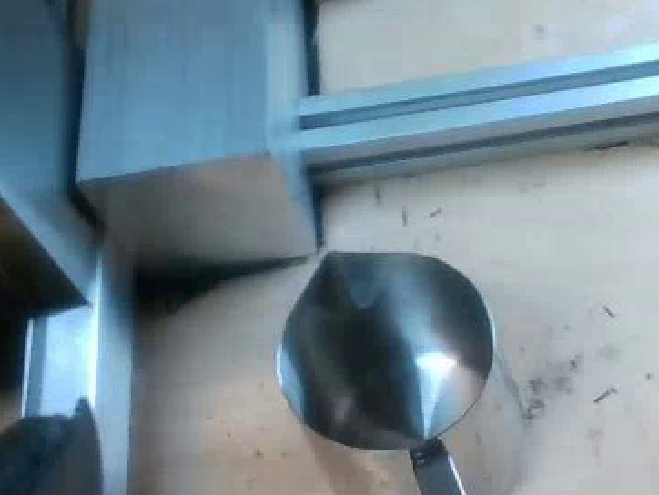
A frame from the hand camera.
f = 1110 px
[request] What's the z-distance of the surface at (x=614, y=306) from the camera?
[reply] The surface at (x=614, y=306) sits about 44.6 cm away.
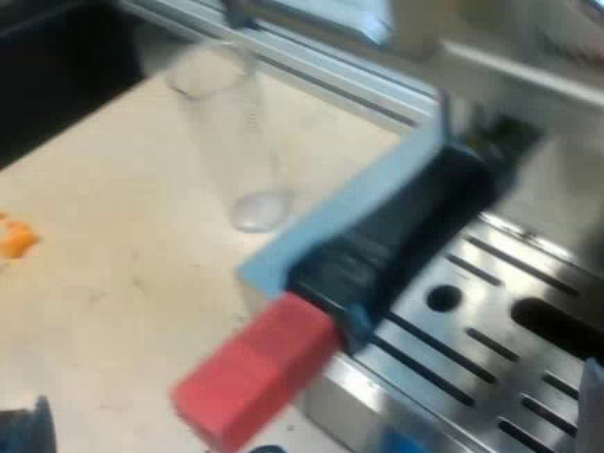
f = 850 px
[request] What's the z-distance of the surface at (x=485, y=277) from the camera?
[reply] The surface at (x=485, y=277) sits about 42.1 cm away.
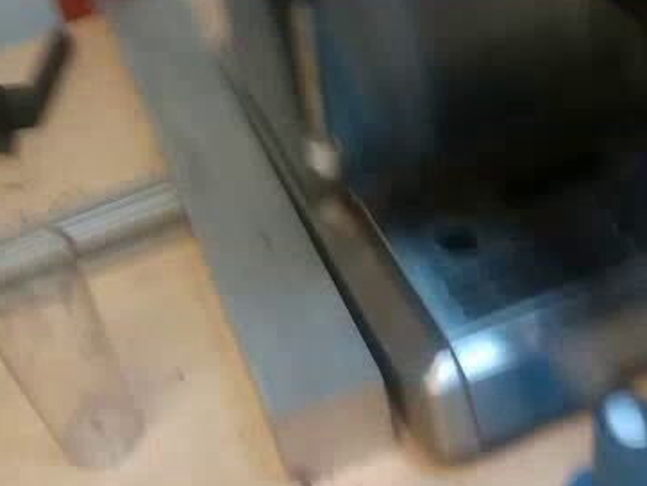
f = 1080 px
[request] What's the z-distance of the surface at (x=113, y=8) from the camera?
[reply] The surface at (x=113, y=8) sits about 71.3 cm away.
